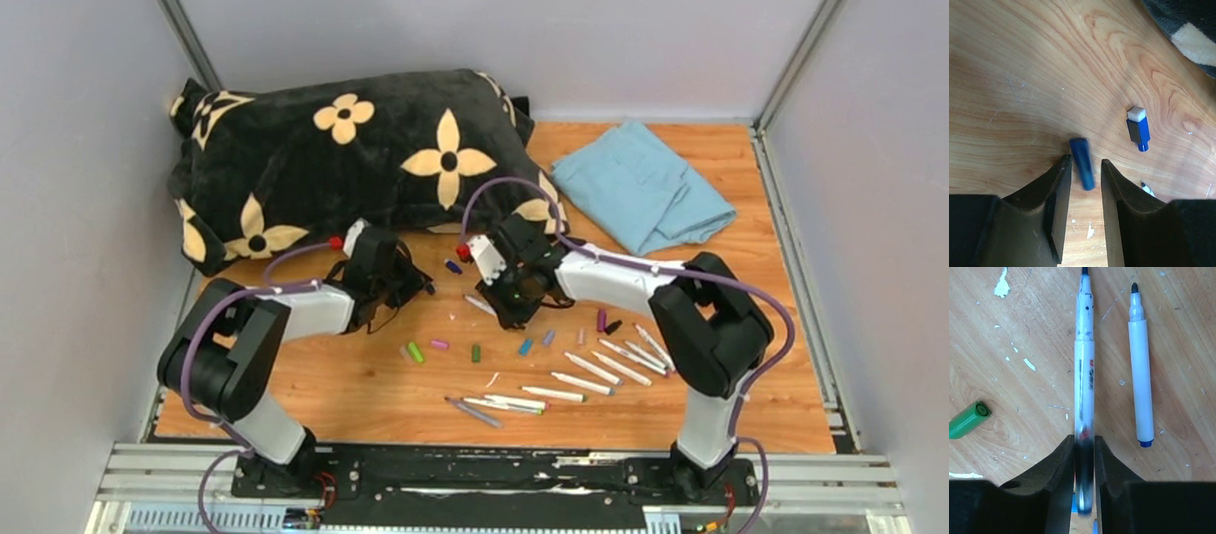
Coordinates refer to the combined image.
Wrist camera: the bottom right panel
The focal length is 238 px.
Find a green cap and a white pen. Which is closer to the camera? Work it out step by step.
Green cap: pixel (967, 420), depth ≈ 14.5 cm
White pen: pixel (1084, 358), depth ≈ 12.1 cm
Comparison: 12.1 < 14.5
Closer to the camera: white pen
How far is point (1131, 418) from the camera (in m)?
0.143
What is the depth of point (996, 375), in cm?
14.2
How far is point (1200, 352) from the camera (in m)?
0.123
